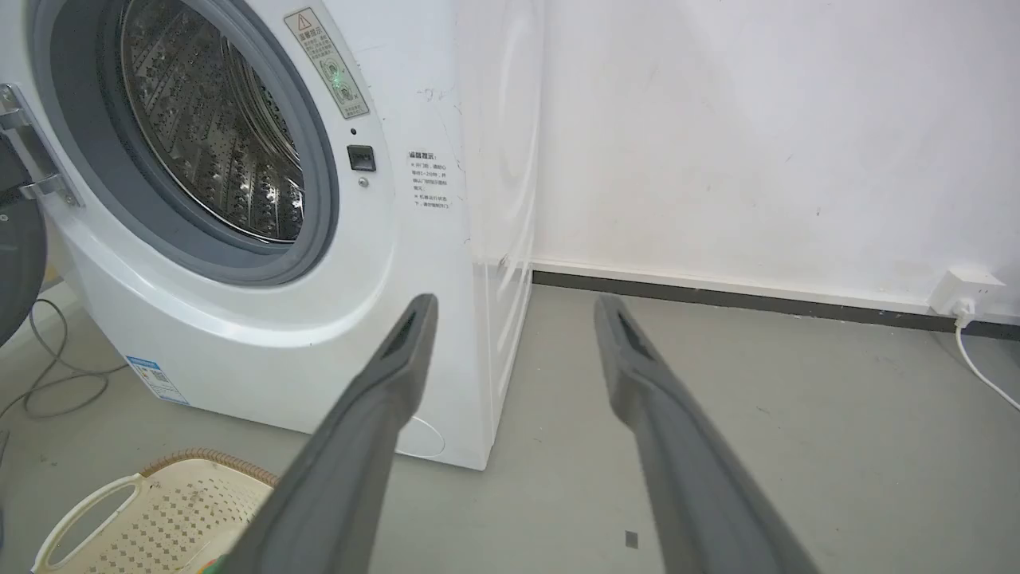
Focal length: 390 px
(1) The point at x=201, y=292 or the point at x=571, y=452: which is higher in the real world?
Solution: point at x=201, y=292
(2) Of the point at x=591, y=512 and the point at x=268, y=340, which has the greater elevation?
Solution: point at x=268, y=340
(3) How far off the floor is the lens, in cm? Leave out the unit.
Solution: 60.0
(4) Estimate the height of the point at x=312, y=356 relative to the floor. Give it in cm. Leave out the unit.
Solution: 23.1
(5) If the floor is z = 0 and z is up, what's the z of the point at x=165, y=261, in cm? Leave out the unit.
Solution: 33.5
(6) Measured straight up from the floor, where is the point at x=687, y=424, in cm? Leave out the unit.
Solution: 53.4
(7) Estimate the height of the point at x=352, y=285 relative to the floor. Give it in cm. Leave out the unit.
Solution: 33.9
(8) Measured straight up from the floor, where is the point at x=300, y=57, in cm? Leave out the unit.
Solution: 56.0
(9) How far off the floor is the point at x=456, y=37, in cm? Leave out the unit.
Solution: 57.4
